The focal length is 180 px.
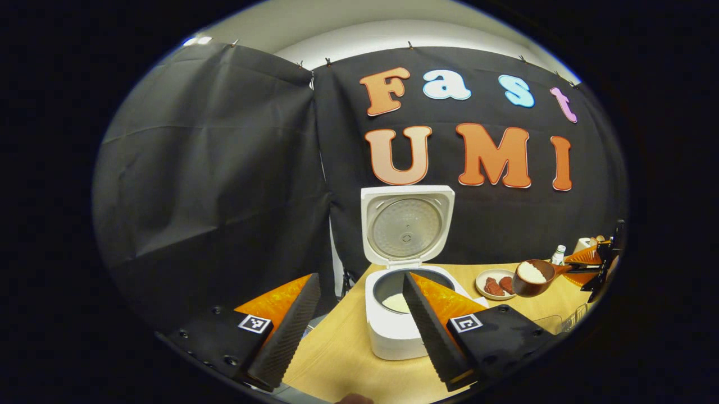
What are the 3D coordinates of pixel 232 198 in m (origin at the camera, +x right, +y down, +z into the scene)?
(-0.444, -0.024, 0.521)

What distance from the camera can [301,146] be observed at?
856 mm

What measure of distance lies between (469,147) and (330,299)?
144.8 cm

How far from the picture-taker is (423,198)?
413 millimetres

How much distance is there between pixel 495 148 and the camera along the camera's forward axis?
55.6 centimetres

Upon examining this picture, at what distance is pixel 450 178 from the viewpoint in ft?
2.302

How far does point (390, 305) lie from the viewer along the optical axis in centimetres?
44.0

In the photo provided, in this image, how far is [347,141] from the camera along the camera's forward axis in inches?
37.31

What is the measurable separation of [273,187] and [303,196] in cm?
19.6

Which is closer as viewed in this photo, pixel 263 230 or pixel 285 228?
pixel 263 230

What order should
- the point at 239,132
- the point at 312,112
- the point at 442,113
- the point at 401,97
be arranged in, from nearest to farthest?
the point at 239,132, the point at 442,113, the point at 401,97, the point at 312,112

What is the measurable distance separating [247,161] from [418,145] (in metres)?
0.728

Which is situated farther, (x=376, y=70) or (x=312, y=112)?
(x=312, y=112)

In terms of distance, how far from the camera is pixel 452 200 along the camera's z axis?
41.0cm

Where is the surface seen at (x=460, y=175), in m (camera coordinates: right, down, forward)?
(0.441, -0.144, 0.673)

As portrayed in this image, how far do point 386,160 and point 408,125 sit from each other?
8.94 inches

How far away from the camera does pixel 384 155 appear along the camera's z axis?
857mm

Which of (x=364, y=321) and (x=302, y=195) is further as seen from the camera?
(x=302, y=195)

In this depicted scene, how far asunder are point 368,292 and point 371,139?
0.789 metres

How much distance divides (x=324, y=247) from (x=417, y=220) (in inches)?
28.85

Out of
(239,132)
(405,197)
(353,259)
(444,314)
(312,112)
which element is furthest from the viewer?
(353,259)

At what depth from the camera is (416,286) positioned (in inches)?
4.55

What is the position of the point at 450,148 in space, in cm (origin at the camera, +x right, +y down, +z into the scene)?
(39.8, -27.6, 67.2)
